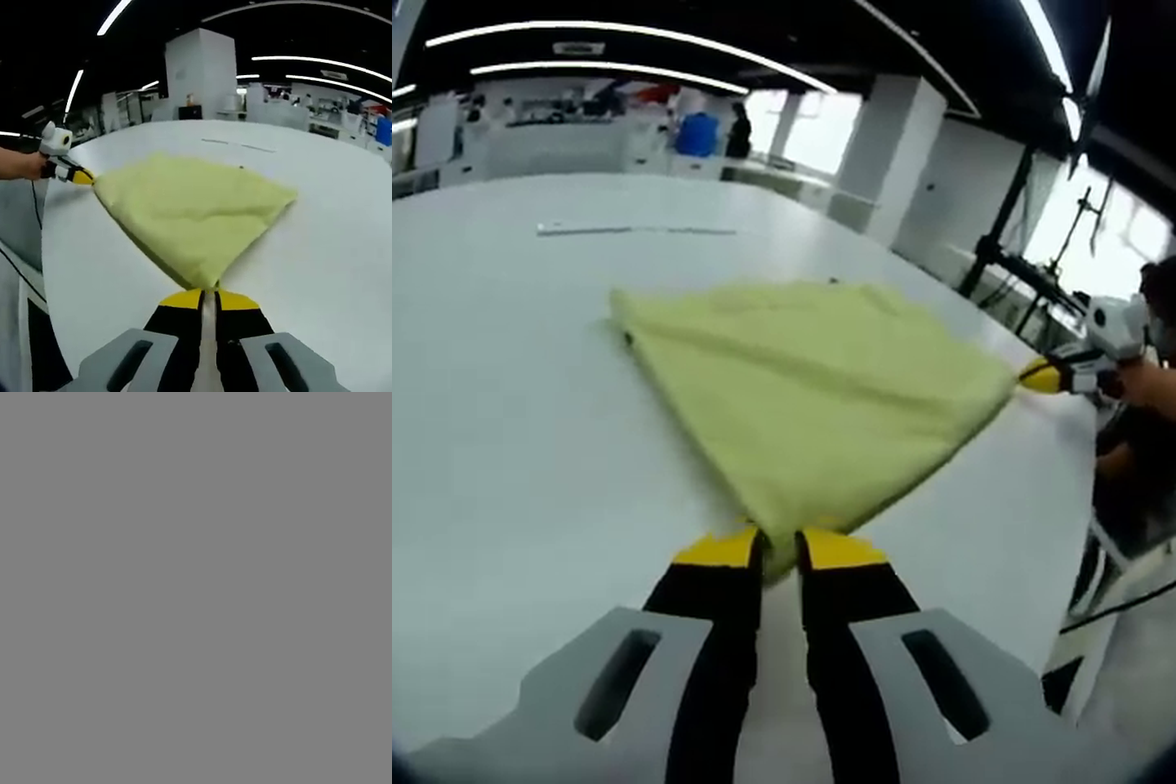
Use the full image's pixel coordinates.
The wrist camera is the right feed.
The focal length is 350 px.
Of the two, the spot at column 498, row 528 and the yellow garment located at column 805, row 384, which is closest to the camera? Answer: The spot at column 498, row 528 is closer to the camera.
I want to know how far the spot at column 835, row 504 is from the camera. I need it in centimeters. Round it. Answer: I'd estimate 15 centimeters.
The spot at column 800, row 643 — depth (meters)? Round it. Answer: It's 0.11 meters away.
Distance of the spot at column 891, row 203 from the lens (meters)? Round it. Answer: The camera is 3.62 meters from the spot at column 891, row 203.
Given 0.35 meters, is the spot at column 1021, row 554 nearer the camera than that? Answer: yes
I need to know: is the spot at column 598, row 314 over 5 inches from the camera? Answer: yes
